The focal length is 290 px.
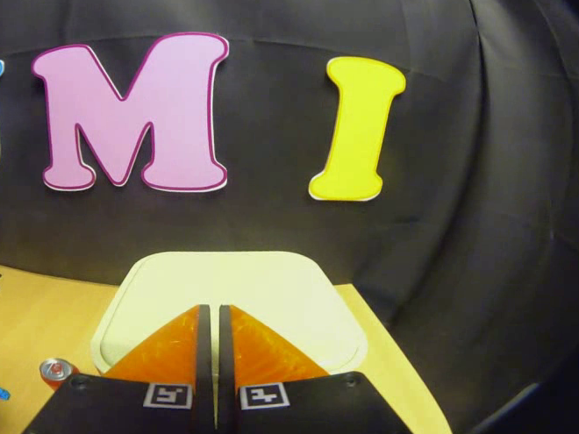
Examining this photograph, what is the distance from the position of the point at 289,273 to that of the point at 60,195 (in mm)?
462

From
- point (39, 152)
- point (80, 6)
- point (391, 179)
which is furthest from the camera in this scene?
point (391, 179)

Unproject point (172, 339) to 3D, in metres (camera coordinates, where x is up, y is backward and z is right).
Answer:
(-0.066, -0.109, -0.048)

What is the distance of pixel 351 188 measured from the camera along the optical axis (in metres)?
0.54

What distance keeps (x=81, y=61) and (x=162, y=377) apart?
0.51m

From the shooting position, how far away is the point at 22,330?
0.35 m

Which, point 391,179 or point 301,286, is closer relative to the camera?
point 301,286

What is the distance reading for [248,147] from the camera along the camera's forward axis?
45.4 cm

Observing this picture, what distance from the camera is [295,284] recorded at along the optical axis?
27.5 centimetres

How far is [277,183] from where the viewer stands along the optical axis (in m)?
0.50

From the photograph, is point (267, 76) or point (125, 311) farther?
point (267, 76)

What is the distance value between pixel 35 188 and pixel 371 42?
0.73 meters

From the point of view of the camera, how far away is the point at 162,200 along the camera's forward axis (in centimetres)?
46.6

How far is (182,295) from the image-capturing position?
234 mm

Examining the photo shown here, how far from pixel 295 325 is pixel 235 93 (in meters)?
0.38

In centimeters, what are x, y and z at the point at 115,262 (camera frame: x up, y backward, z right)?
(-12.8, -53.5, -37.9)

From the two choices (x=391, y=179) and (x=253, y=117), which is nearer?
(x=253, y=117)

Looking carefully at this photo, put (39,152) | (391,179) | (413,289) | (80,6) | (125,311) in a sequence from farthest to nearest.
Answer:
(413,289) > (391,179) > (39,152) > (80,6) > (125,311)

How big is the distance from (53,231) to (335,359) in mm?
605

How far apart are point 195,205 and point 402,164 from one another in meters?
0.42

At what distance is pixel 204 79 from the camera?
1.231ft

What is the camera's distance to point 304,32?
373 millimetres

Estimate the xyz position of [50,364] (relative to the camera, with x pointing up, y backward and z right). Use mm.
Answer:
(-269, -241, -315)
